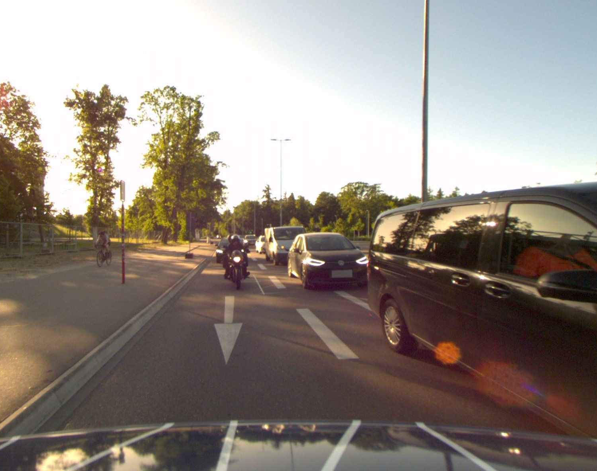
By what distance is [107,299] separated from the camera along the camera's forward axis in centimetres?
808

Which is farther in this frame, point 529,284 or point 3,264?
point 3,264

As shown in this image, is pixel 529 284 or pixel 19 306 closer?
pixel 529 284

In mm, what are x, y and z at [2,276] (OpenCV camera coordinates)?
(-10318, 1437, 10966)

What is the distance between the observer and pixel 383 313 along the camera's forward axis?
16.6ft

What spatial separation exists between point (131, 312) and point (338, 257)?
5446 mm

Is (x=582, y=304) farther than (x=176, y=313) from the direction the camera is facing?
No

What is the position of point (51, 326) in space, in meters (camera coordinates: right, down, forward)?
(-4.23, 1.55, 5.50)

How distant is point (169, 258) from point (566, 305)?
22.6 metres

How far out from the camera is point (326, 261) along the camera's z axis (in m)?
9.80

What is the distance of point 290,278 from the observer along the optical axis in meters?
13.0

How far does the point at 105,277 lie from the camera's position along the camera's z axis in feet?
39.9

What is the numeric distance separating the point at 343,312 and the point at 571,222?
533cm

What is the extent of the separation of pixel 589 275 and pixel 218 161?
46.6 meters

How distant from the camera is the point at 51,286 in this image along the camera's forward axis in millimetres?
9731

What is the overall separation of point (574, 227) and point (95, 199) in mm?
44139

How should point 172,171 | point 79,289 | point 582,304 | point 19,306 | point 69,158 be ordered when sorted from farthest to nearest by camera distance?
point 172,171 > point 69,158 > point 79,289 > point 19,306 > point 582,304

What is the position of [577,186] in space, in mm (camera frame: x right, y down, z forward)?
(34666, -6268, 54120)

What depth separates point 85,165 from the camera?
38960 millimetres

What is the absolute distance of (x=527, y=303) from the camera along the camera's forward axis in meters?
2.78

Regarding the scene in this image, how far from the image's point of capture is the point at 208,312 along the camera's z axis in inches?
305

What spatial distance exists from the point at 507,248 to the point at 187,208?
57.2 m

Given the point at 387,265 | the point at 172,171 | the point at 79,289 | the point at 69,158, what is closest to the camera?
the point at 387,265
